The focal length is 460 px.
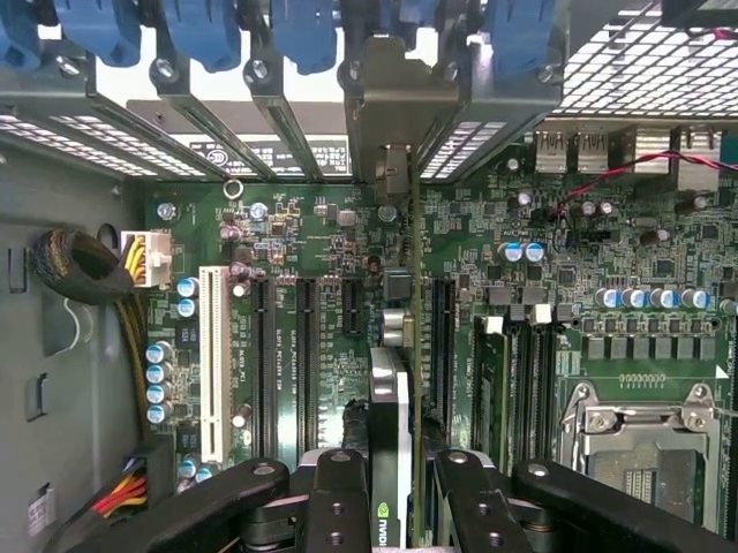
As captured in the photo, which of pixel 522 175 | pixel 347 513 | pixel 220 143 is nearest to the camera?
pixel 347 513

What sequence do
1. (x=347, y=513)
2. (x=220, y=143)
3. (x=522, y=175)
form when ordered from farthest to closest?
(x=522, y=175)
(x=220, y=143)
(x=347, y=513)

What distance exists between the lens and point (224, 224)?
0.675ft

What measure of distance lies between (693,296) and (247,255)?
0.662 feet

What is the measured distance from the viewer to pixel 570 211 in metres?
0.204

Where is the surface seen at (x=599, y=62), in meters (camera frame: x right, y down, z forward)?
(0.064, -0.061, 0.125)

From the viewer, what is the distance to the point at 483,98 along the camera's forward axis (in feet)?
0.321

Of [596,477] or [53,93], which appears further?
[596,477]

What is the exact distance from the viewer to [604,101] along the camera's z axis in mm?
156

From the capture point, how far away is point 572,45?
0.112 meters

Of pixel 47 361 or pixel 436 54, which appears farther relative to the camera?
pixel 47 361

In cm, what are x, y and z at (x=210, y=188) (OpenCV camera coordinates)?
(-7.1, -4.2, 20.5)

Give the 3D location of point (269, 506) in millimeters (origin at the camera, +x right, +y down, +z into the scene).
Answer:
(-20, 46, 92)

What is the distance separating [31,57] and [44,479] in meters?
0.136

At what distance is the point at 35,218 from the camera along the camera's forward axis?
5.77 inches

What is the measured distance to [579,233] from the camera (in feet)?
0.659

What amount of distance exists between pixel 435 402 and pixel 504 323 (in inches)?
1.93

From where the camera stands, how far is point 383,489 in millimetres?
132

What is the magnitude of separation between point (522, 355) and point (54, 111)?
0.191 meters

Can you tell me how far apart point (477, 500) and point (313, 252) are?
140 mm

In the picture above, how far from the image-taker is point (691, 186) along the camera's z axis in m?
0.179

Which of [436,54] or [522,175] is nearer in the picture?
[436,54]

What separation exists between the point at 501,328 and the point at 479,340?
0.020 m
